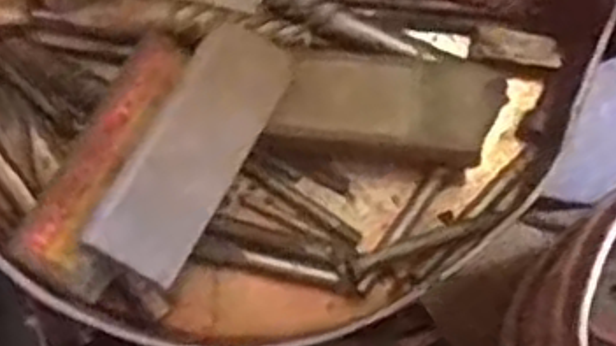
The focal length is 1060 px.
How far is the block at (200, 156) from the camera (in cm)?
28.9
